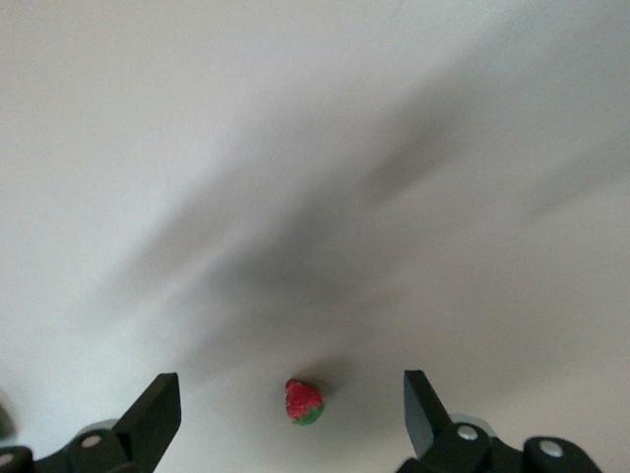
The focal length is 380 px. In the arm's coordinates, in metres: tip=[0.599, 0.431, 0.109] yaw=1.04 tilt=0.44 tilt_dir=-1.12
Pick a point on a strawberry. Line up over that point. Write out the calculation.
Strawberry: pixel (305, 403)
Going straight down, the gripper lands at: (341, 253)
Gap right in the image: about -0.020 m
Gap up in the image: about -0.121 m
Image right, in the arm's axes = (cos(yaw), sin(yaw)) = (cos(1.04), sin(1.04)) = (0.506, 0.862)
Image up, in the arm's axes = (-sin(yaw), cos(yaw)) = (-0.862, 0.506)
Move = gap right * image right + gap up * image up = -0.020 * (0.506, 0.862) + (-0.121) * (-0.862, 0.506) = (0.094, -0.078) m
New position = tip + move = (0.599, 0.431) + (0.094, -0.078) = (0.693, 0.353) m
Length of the move = sqrt(0.094^2 + (-0.078)^2) = 0.122 m
Lined up to begin with (within 0.02 m)? 0.122 >= 0.02, so no
